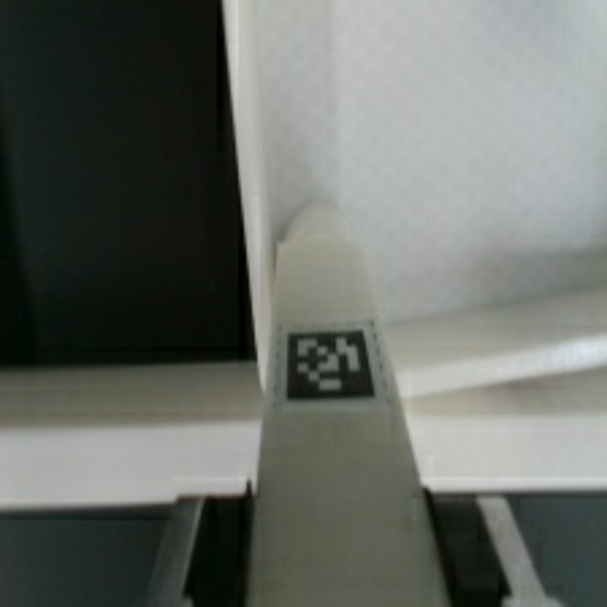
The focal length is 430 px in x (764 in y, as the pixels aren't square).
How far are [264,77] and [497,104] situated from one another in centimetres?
9.3

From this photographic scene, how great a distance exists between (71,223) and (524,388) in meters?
0.194

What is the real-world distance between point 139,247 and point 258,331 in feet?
0.203

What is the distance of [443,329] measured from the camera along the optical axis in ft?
0.604

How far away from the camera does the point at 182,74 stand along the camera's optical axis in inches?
6.75

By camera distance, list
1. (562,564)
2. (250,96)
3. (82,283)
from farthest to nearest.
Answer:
(562,564)
(82,283)
(250,96)

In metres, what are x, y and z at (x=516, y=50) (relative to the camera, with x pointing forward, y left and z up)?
(0.168, -0.081, 0.055)

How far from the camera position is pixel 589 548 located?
0.718 feet

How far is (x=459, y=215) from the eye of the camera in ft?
0.597

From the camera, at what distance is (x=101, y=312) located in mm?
192

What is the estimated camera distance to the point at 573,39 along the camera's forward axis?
167mm

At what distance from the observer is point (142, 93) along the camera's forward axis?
0.173 meters

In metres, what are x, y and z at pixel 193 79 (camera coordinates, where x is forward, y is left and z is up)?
(0.172, 0.046, 0.049)

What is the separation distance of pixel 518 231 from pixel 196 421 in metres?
0.142

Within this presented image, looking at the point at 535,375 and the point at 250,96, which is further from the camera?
the point at 535,375

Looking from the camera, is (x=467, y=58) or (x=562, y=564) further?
(x=562, y=564)

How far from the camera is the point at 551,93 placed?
0.171 m

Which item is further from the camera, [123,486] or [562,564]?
[562,564]

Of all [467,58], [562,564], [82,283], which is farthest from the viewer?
[562,564]

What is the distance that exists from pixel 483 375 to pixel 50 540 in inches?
8.36

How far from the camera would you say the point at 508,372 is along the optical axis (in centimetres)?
16.8

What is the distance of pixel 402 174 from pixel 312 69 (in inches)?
1.74

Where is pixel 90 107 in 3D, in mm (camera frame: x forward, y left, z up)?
(174, 88, 44)
